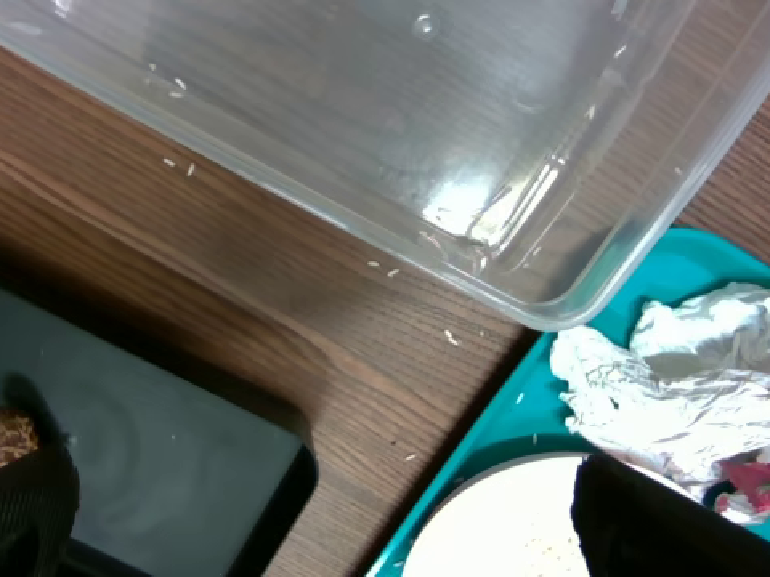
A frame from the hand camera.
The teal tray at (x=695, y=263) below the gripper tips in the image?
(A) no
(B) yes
A
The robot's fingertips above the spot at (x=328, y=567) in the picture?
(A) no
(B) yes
B
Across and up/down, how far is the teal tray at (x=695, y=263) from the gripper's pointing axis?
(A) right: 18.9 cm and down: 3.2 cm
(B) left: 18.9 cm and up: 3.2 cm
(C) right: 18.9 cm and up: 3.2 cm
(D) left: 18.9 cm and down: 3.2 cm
A
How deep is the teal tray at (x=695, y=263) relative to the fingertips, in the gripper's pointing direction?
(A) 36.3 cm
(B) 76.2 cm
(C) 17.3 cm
C
